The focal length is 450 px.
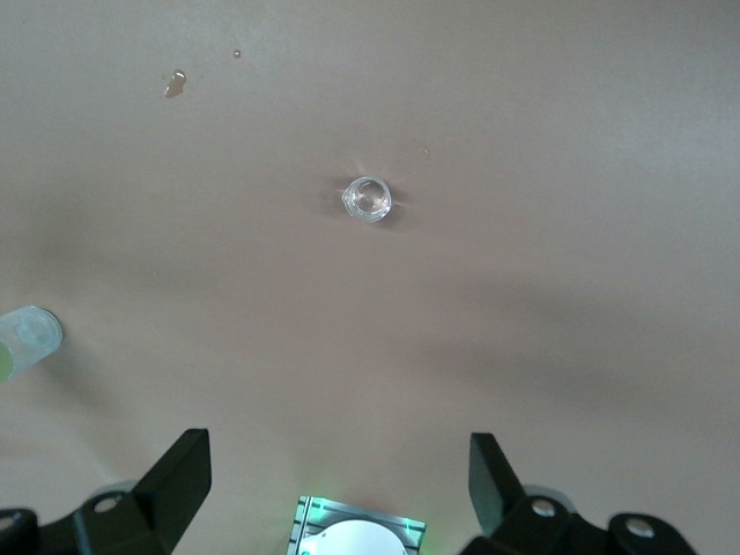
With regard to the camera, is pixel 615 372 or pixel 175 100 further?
pixel 615 372

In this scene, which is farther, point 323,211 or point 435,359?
point 435,359

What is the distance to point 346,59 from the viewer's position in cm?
49.2

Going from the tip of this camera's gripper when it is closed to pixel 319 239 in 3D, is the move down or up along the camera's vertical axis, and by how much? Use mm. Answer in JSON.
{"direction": "up", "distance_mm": 109}

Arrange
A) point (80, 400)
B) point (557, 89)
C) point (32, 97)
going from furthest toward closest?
point (80, 400), point (32, 97), point (557, 89)

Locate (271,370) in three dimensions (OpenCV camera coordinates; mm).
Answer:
(-139, 124, 612)

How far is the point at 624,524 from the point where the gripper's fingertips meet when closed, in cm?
9.4

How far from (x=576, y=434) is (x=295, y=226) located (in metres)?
0.47

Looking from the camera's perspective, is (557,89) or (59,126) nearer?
(557,89)

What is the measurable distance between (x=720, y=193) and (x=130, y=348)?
2.524 ft

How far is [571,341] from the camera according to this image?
1.887 ft

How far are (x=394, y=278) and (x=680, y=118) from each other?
366mm

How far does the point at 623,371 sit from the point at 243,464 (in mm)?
550

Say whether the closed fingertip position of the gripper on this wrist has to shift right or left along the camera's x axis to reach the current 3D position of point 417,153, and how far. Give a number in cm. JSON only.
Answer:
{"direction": "right", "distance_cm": 6.3}

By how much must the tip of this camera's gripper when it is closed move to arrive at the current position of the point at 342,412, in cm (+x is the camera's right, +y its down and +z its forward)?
(-3.2, 12.6, 46.1)

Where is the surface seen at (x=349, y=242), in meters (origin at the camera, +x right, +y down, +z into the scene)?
(-0.029, -0.046, 0.553)

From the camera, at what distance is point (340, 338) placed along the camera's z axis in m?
0.59

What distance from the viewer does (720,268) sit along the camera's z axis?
537mm

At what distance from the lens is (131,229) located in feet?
1.85

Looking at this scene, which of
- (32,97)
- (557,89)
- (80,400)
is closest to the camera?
(557,89)

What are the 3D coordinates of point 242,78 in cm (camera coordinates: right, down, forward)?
(-14.8, -22.8, 50.3)

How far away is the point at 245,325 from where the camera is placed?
0.59 metres

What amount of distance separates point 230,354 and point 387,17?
1.495ft

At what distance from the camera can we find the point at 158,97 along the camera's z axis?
515mm

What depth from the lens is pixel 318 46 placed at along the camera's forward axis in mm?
489

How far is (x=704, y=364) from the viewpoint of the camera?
0.57m

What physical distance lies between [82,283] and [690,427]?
84.1 centimetres
